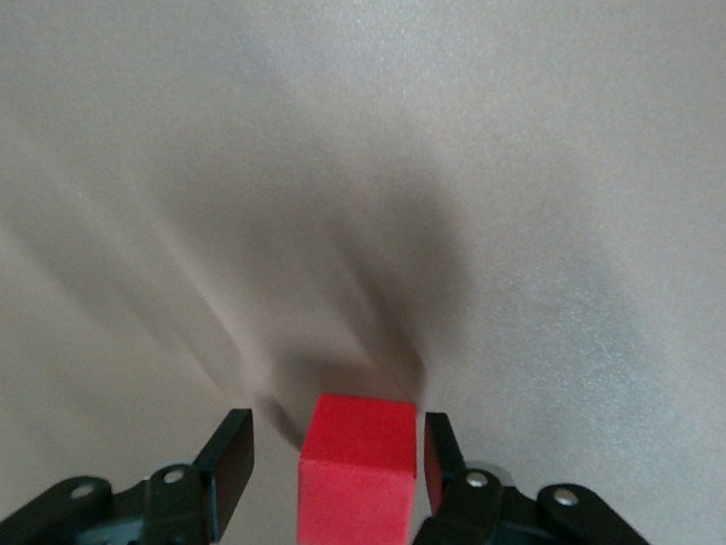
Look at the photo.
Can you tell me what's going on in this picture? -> A red block sits between the two black jaws of a gripper, above a plain pale surface with soft shadows on it.
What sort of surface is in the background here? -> A plain, pale greyish surface
How much farther from the camera is the spot at pixel (268, 41) than the spot at pixel (120, 535)? -> 0.9 inches
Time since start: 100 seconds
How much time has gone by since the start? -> 100 seconds have gone by since the start.
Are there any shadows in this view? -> Yes, there are shadows.
